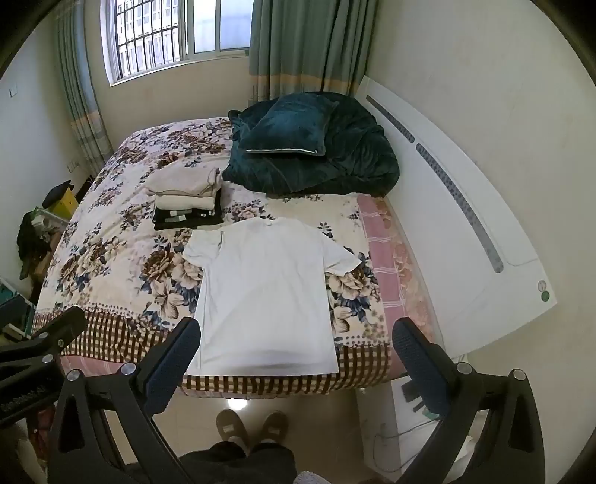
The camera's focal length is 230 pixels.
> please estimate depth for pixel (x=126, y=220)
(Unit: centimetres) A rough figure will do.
85 cm, roughly.
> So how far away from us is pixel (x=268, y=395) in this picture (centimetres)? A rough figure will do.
Maybe 59 cm.
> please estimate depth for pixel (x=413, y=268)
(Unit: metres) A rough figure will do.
0.86 m or so.
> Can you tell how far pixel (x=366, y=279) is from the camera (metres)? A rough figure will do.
Maybe 0.80 m.
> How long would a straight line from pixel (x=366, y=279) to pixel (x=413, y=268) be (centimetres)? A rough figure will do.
25 cm or so.
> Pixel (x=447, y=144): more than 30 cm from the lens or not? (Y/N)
Y
